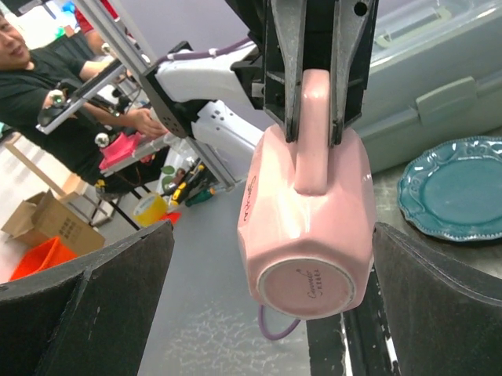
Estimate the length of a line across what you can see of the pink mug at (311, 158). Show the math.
Real size ~ 13.0 cm
Opposite edges: (299, 318), (318, 69)
Apparent size = sqrt((318 - 299)**2 + (318 - 69)**2) = 250 px
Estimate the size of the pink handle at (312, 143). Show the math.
Real size ~ 6.6 cm
Opposite edges: (310, 195), (315, 70)
Apparent size = sqrt((315 - 310)**2 + (195 - 70)**2) = 125 px
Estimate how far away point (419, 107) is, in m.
0.541
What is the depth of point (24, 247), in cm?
241.9
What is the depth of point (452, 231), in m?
0.453
